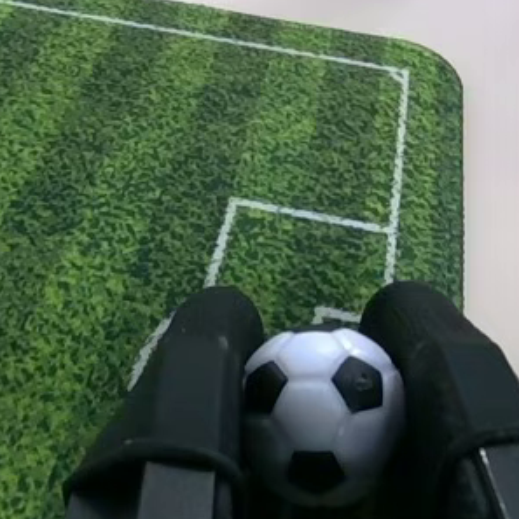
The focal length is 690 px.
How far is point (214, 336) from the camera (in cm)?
7.7
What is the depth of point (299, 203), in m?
0.122
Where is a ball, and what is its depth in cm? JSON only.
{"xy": [324, 392], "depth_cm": 7.7}
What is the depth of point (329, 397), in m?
0.076
